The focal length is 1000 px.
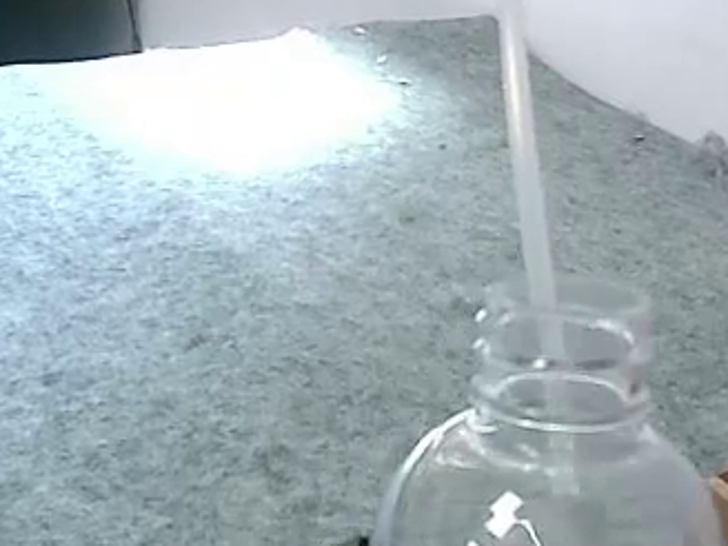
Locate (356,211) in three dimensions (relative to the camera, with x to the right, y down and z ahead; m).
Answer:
(-0.003, -0.029, 0.483)

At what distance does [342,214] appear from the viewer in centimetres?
48.2

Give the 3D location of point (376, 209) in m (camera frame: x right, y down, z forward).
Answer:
(0.006, -0.030, 0.487)

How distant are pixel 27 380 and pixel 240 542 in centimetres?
11.0

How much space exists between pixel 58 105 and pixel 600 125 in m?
0.314

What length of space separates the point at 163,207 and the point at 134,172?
0.126 ft

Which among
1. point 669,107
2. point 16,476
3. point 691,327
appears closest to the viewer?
point 16,476

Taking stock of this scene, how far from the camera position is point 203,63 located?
64.1cm

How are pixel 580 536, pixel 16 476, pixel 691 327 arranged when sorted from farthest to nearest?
pixel 691 327 > pixel 16 476 > pixel 580 536

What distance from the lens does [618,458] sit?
11.2 cm

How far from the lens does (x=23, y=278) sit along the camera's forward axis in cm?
42.0

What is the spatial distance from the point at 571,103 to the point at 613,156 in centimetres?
8.6

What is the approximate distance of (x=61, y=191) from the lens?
0.485 m

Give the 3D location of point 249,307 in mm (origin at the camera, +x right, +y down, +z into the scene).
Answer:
(-45, 14, 410)

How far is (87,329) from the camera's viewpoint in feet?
1.287

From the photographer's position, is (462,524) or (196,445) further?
(196,445)

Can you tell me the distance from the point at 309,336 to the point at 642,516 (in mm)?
287

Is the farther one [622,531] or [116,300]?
[116,300]

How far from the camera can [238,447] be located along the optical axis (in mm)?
340

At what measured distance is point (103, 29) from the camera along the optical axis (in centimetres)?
154.2

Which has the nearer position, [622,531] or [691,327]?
[622,531]

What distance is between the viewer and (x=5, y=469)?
1.077 ft

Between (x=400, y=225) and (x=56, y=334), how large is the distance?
0.160 meters
